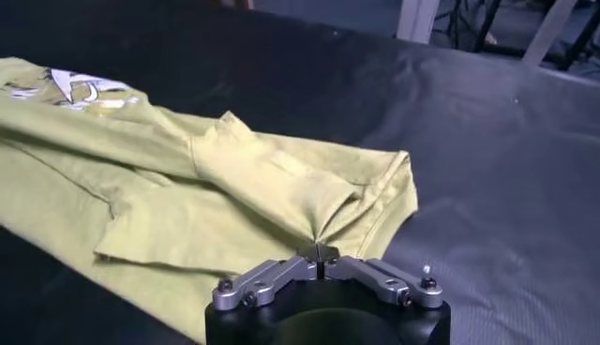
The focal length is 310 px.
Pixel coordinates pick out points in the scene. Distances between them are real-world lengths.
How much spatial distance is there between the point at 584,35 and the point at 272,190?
2.24 m

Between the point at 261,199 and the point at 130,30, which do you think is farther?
the point at 130,30

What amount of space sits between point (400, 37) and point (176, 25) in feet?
2.66

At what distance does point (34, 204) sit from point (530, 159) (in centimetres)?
49.2

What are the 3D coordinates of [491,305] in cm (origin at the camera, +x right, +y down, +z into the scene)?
(14.1, 9.4, 22.7)

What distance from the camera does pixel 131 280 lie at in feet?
0.79

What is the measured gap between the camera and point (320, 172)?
11.55 inches

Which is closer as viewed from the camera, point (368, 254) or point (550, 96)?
point (368, 254)

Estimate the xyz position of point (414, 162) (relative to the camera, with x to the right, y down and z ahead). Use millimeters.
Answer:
(118, -16, 322)

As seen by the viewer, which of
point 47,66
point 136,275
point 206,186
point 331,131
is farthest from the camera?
point 47,66

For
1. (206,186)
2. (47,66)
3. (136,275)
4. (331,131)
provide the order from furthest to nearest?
(47,66) > (331,131) > (206,186) > (136,275)

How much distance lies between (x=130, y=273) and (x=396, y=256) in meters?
0.21

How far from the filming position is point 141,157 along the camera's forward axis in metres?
0.30

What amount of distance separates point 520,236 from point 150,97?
1.459 ft

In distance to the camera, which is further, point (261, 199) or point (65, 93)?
point (65, 93)

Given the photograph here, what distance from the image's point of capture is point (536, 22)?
2.38m

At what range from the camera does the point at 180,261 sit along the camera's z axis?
0.800ft

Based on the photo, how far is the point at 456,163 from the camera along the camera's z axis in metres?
0.32

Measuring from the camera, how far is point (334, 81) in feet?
1.39

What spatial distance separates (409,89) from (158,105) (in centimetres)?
32.7

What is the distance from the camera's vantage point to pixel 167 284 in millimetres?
237

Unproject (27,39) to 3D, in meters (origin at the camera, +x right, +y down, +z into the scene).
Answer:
(-0.470, -0.237, 0.527)

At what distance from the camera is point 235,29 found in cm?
53.5
